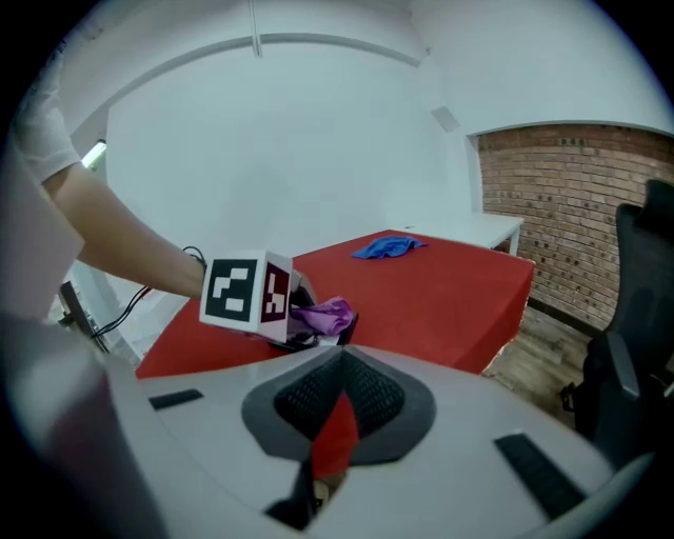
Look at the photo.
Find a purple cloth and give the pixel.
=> x=326, y=313
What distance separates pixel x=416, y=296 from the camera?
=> Maybe 34.6 cm.
